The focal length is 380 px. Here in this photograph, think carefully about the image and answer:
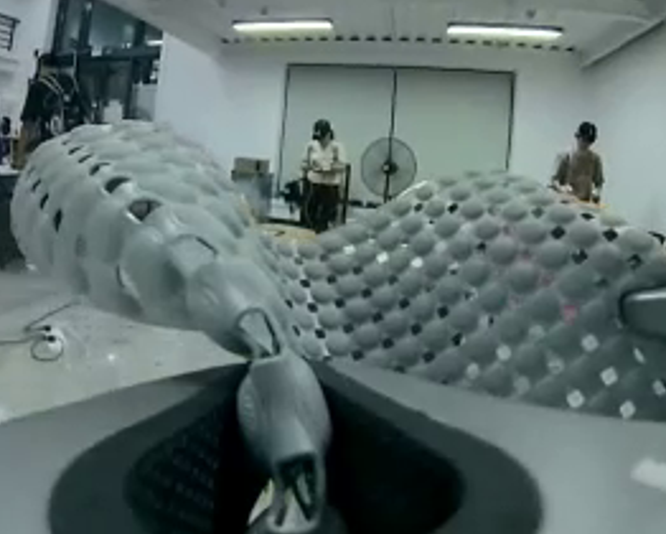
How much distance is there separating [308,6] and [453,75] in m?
2.257

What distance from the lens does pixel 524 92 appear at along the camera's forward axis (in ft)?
14.945

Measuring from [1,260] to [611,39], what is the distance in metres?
6.681

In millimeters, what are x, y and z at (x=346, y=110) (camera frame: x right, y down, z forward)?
(223, -2089, 4870)

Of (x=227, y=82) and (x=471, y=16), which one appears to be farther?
(x=227, y=82)

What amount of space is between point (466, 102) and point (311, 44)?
224.5cm

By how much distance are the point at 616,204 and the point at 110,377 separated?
5.129 meters

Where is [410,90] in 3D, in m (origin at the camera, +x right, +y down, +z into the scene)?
(1.096, -2.320, 4.753)

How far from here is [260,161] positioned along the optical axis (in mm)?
5016

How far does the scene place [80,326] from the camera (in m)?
1.942

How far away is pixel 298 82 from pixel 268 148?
3.351 ft

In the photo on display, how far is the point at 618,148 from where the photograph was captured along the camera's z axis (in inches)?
155.61

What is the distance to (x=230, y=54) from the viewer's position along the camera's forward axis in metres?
4.599

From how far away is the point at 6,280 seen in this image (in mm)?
2219

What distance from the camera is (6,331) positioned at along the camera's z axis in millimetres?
1658

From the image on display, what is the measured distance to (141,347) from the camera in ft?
6.209

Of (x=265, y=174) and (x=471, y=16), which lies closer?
(x=471, y=16)

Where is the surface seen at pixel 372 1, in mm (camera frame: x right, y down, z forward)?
(470, -2611, 3234)

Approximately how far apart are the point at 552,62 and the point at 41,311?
6091mm

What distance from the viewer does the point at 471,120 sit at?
15.677 ft
